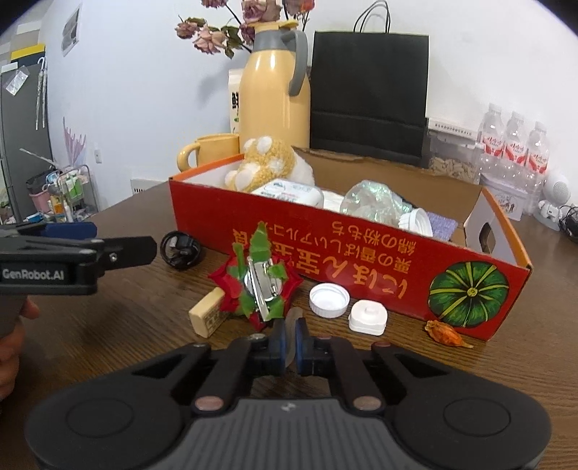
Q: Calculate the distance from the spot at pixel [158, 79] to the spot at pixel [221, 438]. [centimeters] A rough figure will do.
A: roughly 116 centimeters
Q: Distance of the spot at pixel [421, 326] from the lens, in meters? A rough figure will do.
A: roughly 0.18 meters
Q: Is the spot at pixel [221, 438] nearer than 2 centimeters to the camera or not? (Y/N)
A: N
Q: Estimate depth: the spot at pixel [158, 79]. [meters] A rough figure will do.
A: roughly 0.78 meters
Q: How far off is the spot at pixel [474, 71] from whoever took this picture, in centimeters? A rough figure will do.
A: roughly 38 centimeters
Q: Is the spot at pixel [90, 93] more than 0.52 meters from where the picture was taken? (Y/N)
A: Y
